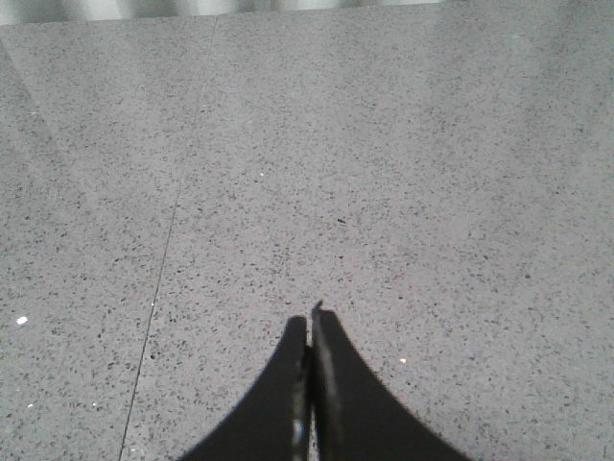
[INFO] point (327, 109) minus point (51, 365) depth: 0.166 metres
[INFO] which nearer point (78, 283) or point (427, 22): Point (78, 283)
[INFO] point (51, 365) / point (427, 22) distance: 0.508 metres
